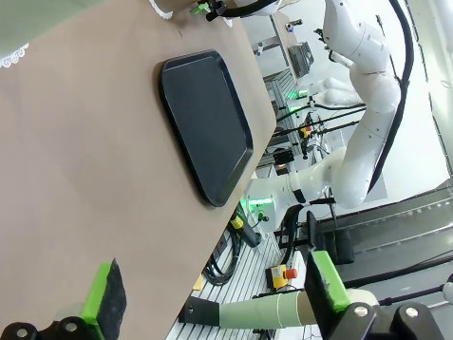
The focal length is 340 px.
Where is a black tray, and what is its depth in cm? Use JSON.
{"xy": [198, 93], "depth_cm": 70.0}
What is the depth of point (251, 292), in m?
1.009
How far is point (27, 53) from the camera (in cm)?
29.6
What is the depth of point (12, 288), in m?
0.216
